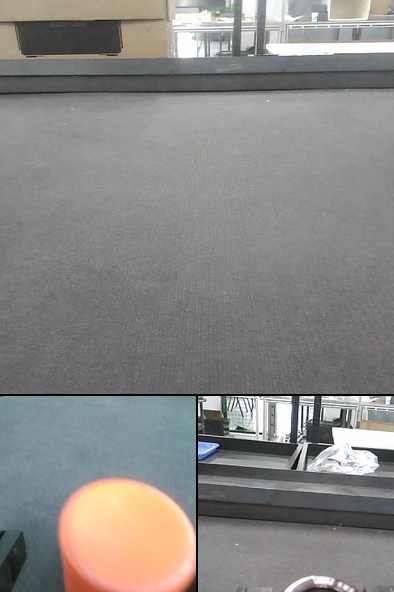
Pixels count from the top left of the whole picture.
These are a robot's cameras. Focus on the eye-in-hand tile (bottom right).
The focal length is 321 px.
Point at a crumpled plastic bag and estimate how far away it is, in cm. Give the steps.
Position in the image: (343, 459)
Opposite edges: (316, 456), (378, 461)
Apparent span = √((378 - 316)² + (461 - 456)²) = 62 px
Physical span ≈ 27.8 cm
Distance = focal length × physical span / apparent span = 321 × 27.8 / 62 = 143.9 cm
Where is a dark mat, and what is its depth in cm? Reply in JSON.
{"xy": [207, 566], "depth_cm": 55.3}
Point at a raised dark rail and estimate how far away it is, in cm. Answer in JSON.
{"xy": [318, 500], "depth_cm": 70.3}
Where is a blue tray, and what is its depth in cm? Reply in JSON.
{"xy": [205, 450], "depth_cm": 153.8}
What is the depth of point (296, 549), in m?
0.624
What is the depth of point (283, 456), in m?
1.658
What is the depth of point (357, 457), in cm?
143.4
